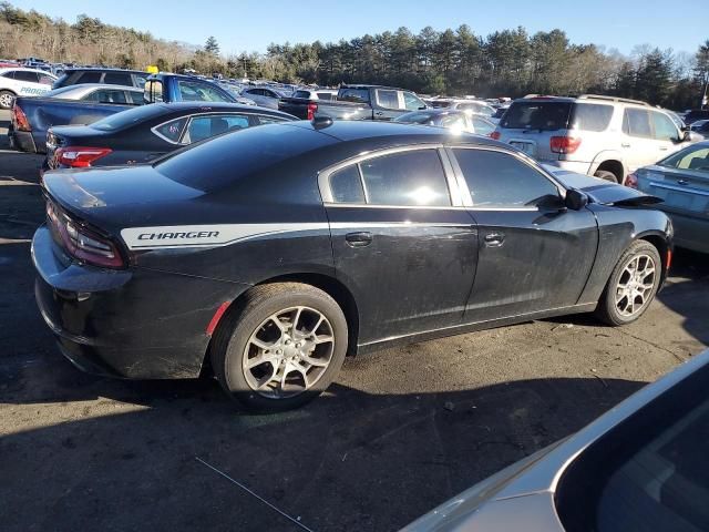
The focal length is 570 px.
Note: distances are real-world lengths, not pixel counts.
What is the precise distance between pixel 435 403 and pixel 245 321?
51.9 inches

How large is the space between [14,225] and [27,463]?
4732mm

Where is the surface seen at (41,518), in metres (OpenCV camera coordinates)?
(-1.33, 1.07, 2.42)

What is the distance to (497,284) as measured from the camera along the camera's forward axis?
3967mm

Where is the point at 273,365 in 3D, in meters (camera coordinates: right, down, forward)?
(-0.47, 0.57, 3.29)

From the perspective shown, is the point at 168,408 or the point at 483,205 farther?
the point at 483,205

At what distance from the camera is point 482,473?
9.61ft

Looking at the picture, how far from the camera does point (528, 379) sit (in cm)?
395

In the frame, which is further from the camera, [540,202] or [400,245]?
[540,202]

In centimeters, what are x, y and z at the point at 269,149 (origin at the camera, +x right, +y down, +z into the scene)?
(-54, -75, 366)

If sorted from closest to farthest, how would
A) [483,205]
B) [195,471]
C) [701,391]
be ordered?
[701,391] < [195,471] < [483,205]

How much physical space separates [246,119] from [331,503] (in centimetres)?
553

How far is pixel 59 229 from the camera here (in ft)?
10.4

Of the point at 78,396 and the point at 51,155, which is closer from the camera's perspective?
the point at 78,396

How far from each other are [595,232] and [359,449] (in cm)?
262

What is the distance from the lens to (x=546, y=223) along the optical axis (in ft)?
13.6

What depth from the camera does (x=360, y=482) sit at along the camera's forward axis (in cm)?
280

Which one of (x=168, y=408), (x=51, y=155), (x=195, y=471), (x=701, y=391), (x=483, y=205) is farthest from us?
(x=51, y=155)

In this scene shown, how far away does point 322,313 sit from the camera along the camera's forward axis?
3324mm

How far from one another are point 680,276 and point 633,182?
1.44 metres

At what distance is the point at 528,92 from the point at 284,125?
74.3 metres

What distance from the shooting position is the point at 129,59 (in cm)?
5697

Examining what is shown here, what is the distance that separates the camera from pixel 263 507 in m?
2.59
